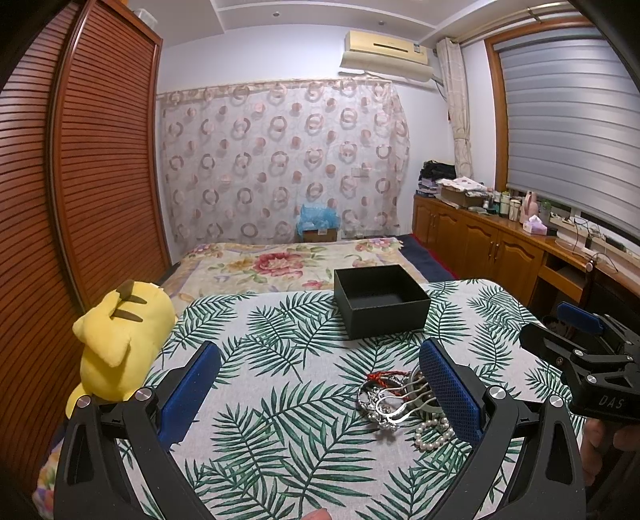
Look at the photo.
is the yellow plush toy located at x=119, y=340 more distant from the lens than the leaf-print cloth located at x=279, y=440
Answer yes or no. yes
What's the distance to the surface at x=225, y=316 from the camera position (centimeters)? Close to 40.9 cm.
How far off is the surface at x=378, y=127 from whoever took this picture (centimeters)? Looks like 192.9 cm.
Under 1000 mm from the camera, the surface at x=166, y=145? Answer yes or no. no
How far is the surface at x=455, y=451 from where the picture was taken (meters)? Its depth is about 0.175 m.
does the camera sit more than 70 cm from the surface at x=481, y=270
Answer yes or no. yes
